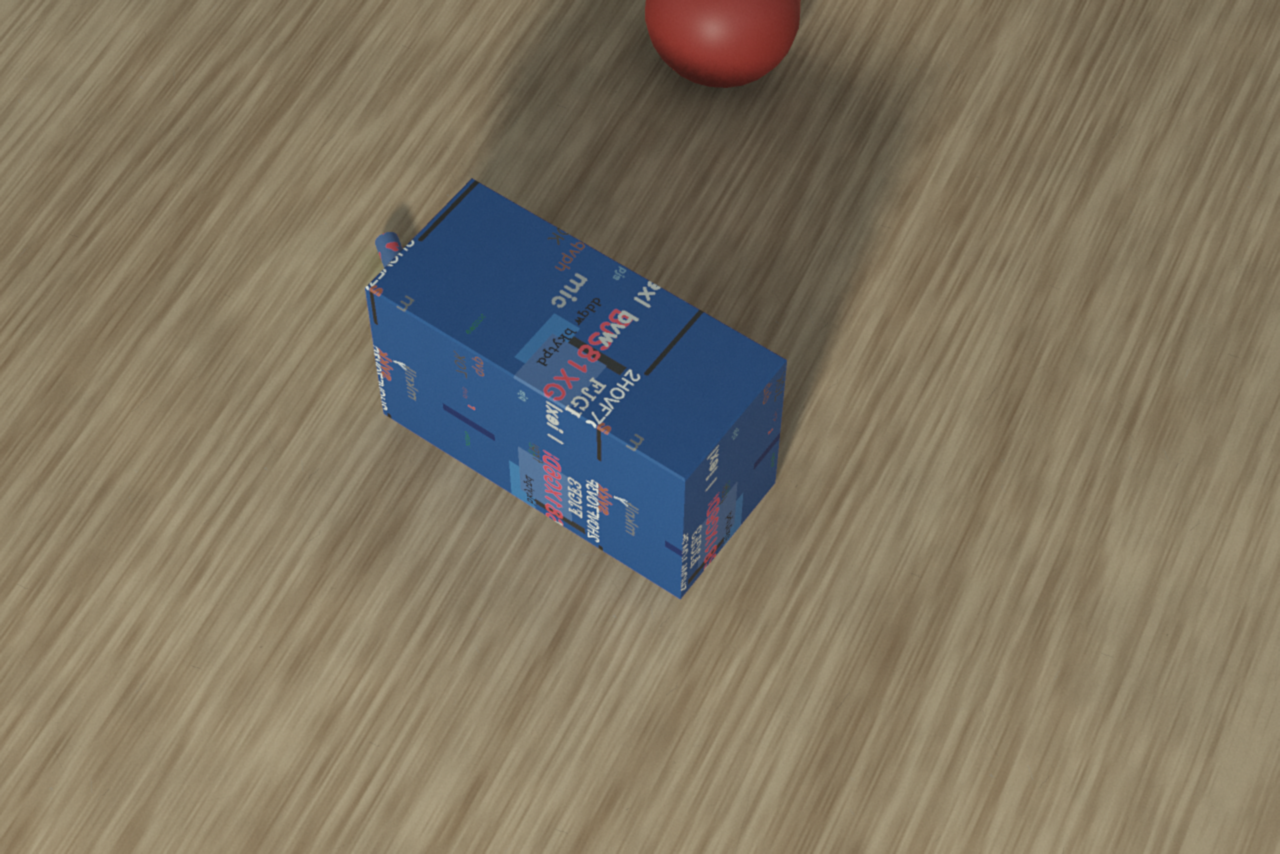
[INFO] the box at (577, 385) camera range: 90.9 cm
[INFO] the spot at (503, 135) camera range: 109.1 cm
[INFO] depth of the spot at (759, 416): 92.3 cm
[INFO] distance camera to the spot at (740, 473): 94.0 cm
[INFO] the spot at (475, 332) depth value: 92.2 cm
[INFO] the spot at (371, 128) range from camera: 109.3 cm
